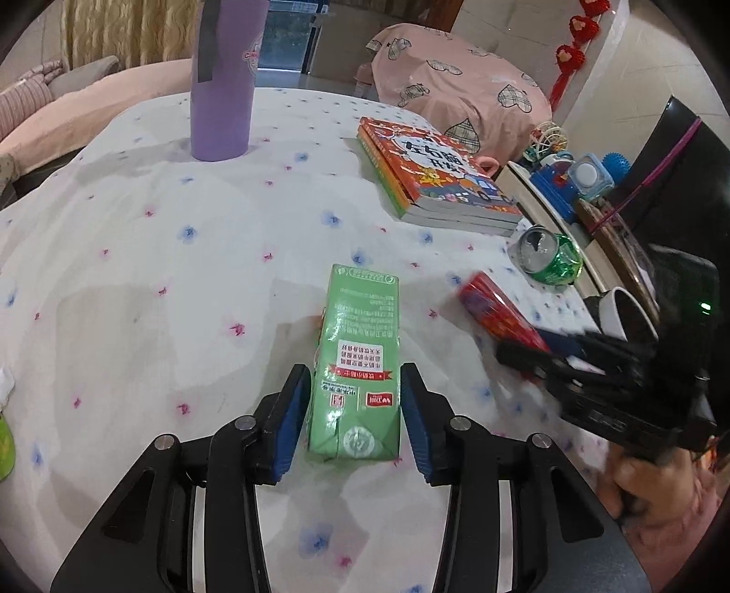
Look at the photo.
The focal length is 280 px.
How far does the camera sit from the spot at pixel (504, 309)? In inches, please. 6.9
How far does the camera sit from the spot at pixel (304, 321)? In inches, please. 6.3
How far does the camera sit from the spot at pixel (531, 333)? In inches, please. 6.6
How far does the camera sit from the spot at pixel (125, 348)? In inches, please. 4.7
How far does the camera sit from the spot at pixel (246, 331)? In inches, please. 5.8
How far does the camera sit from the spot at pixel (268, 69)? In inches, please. 95.8
